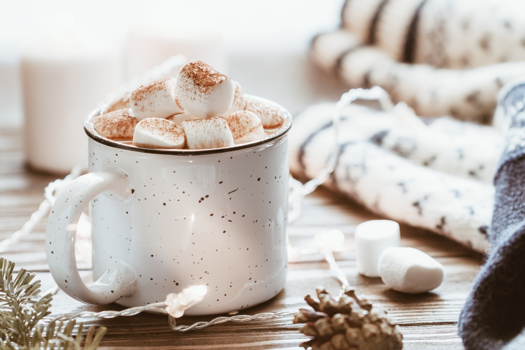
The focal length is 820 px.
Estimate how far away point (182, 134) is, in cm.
33.6
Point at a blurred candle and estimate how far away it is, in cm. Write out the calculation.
Location: (63, 95)
Endpoints: (44, 171), (79, 32)
Apparent size = sqrt((79 - 44)^2 + (171 - 32)^2) = 143 px
True size: about 9.1 cm
Distance = focal length * true size / apparent size = 820 * 9.1 / 143 = 52.2 cm
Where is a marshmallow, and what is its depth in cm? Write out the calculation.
Location: (409, 270)
Endpoints: (379, 263), (442, 278)
Apparent size = sqrt((442 - 379)^2 + (278 - 263)^2) = 65 px
True size: about 2.9 cm
Distance = focal length * true size / apparent size = 820 * 2.9 / 65 = 36.6 cm
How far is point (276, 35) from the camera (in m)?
0.69
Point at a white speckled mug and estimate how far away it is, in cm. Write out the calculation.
Location: (178, 222)
Endpoints: (48, 235), (285, 214)
Apparent size = sqrt((285 - 48)^2 + (235 - 214)^2) = 238 px
True size: about 10.0 cm
Distance = focal length * true size / apparent size = 820 * 10.0 / 238 = 34.5 cm
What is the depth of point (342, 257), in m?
0.41
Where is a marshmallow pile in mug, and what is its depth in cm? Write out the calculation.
Location: (189, 113)
Endpoints: (93, 119), (280, 109)
Apparent size = sqrt((280 - 93)^2 + (119 - 109)^2) = 187 px
True size: about 7.9 cm
Distance = focal length * true size / apparent size = 820 * 7.9 / 187 = 34.6 cm
